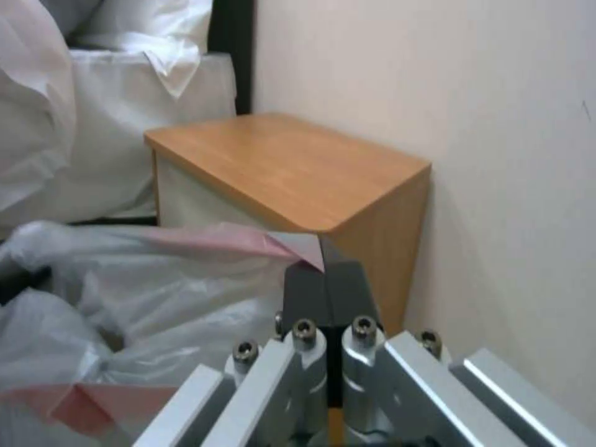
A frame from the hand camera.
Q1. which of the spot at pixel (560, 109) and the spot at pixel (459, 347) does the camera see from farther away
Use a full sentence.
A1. Depth comparison of the spot at pixel (560, 109) and the spot at pixel (459, 347): the farther is the spot at pixel (459, 347).

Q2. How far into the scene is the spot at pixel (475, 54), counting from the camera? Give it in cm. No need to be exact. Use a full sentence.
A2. The range from the camera to the spot at pixel (475, 54) is 47 cm.

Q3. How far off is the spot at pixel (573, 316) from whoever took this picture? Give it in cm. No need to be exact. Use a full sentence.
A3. Looking through the camera, the spot at pixel (573, 316) is about 46 cm away.

